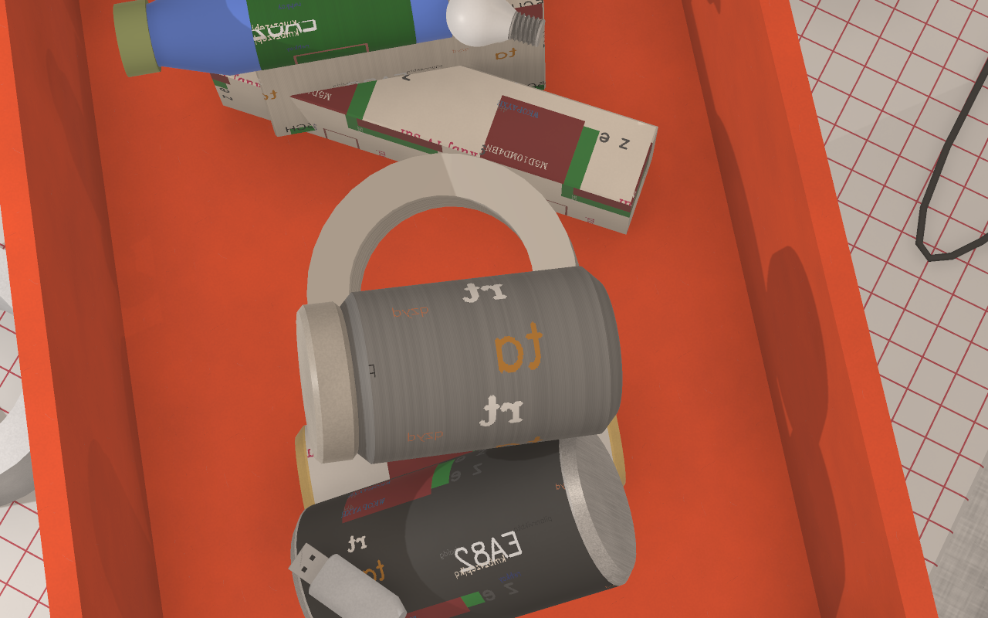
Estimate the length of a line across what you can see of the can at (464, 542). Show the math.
Real size ~ 10.7 cm
Edges: (365, 573), (625, 494)
Size in the image = sqrt((625 - 365)**2 + (573 - 494)**2) = 272 px
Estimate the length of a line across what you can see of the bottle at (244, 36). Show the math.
Real size ~ 13.4 cm
Edges: (117, 38), (451, 33)
Size in the image = sqrt((451 - 117)**2 + (38 - 33)**2) = 334 px
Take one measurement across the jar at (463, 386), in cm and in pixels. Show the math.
Real size ~ 6.2 cm
Edges: (450, 280), (471, 450)
Size in the image = sqrt((471 - 450)**2 + (450 - 280)**2) = 171 px
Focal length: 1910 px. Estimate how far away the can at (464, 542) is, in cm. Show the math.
Distance = focal length * real size / size in the image = 1910 * 10.7 / 272 = 75.1 cm
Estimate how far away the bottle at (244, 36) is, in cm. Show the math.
Distance = focal length * real size / size in the image = 1910 * 13.4 / 334 = 76.6 cm
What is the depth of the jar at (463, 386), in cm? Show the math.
Distance = focal length * real size / size in the image = 1910 * 6.2 / 171 = 69.3 cm
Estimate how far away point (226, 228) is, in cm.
86.9
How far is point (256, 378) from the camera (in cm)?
85.1
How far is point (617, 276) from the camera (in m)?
0.86
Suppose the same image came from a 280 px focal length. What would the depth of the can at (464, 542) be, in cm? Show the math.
Distance = focal length * real size / size in the image = 280 * 10.7 / 272 = 11.0 cm
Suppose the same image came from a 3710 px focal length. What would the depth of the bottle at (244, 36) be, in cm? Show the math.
Distance = focal length * real size / size in the image = 3710 * 13.4 / 334 = 148.8 cm
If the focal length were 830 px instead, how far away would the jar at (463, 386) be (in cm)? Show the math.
Distance = focal length * real size / size in the image = 830 * 6.2 / 171 = 30.1 cm
